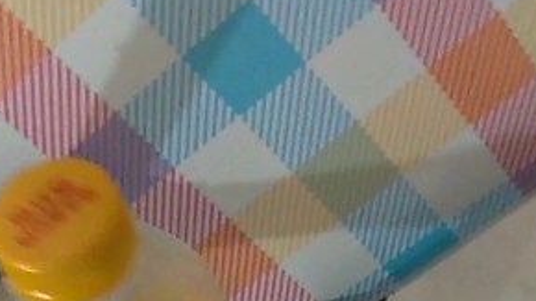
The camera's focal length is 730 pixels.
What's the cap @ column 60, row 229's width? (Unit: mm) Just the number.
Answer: 29
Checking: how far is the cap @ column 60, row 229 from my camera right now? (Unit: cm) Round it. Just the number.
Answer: 15
